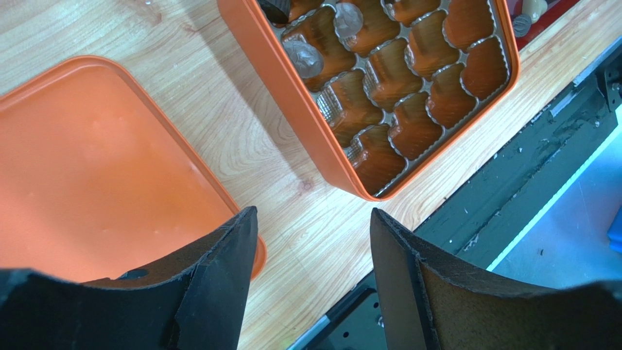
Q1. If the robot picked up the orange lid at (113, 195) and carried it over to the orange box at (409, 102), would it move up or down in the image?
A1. up

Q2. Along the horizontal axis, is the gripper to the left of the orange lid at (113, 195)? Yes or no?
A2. No.

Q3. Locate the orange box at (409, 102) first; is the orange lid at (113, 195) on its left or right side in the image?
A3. left

